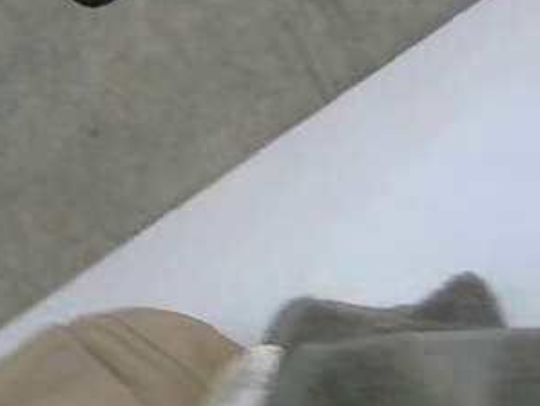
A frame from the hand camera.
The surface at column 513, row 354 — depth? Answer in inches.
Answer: Approximately 10.8 inches.
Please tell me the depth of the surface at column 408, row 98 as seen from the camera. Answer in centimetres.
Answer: Approximately 61.9 centimetres.
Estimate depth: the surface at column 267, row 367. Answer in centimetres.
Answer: Approximately 34.6 centimetres.
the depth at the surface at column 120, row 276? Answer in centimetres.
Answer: Approximately 62.4 centimetres.
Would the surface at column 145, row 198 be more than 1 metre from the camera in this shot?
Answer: Nope.
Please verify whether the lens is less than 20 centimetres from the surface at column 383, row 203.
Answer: Nope.
